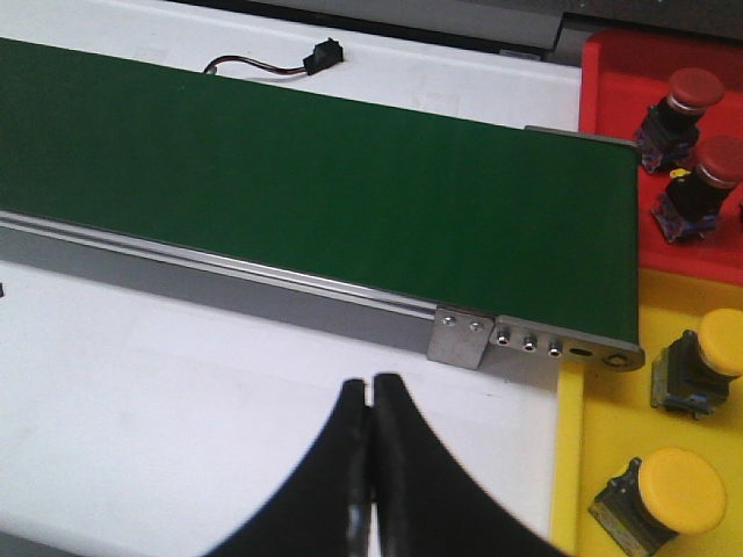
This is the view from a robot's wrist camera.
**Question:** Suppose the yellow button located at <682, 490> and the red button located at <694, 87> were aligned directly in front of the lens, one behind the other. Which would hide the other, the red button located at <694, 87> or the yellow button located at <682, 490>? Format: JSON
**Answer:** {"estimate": "the yellow button"}

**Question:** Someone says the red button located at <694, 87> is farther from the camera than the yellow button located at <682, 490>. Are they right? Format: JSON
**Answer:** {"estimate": "yes"}

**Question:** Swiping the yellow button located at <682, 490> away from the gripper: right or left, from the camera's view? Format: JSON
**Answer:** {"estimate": "right"}

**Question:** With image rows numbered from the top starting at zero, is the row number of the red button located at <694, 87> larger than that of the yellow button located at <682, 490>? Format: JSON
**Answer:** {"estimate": "no"}

